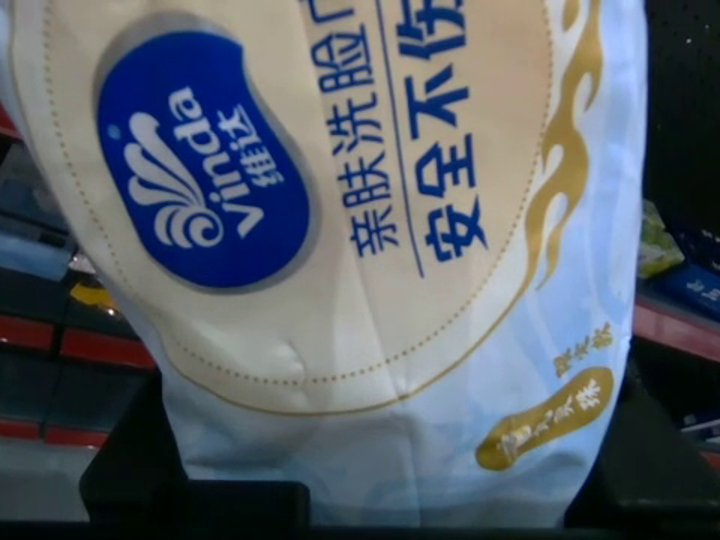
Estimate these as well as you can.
Estimate how far from the lens the spot at (689, 140) is. Use millimeters. Number only.
756
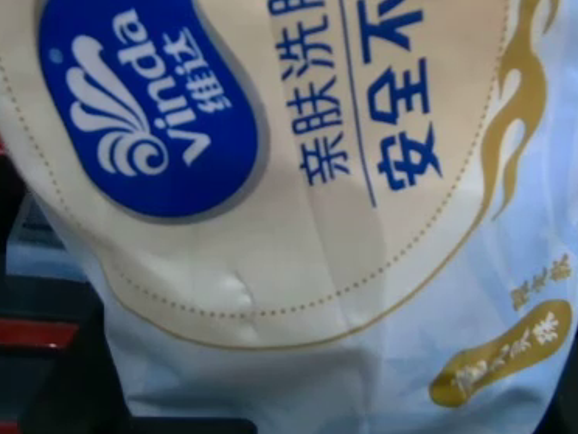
Estimate how far from the lens the spot at (45, 285) is. Use millimeters. Number only.
709
